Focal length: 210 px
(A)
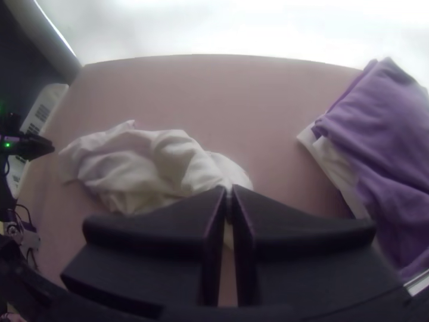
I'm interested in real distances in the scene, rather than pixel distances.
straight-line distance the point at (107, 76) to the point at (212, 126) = 48 centimetres.
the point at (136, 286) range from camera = 3 centimetres.
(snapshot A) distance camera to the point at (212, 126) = 38 centimetres.
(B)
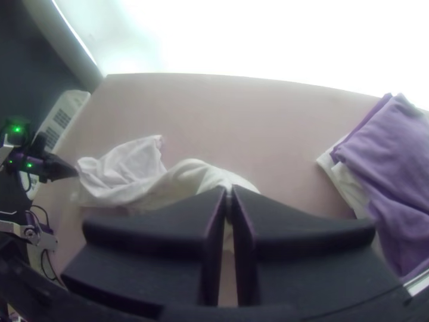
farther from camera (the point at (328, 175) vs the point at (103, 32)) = The point at (103, 32).
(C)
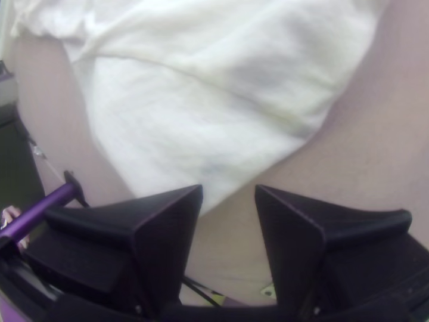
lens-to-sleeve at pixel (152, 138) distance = 13 centimetres.
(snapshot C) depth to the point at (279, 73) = 9 centimetres.
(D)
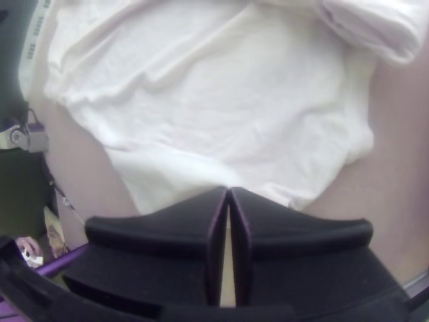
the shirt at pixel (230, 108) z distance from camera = 18 centimetres.
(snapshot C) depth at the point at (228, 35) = 9 centimetres.
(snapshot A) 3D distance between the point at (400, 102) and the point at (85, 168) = 54 centimetres.
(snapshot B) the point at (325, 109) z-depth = 39 centimetres.
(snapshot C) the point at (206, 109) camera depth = 11 centimetres.
